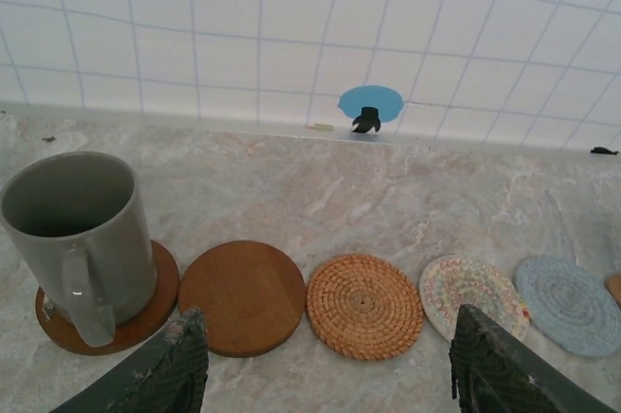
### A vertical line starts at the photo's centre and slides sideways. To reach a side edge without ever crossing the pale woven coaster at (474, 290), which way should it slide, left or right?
left

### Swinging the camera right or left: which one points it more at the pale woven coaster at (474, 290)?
right

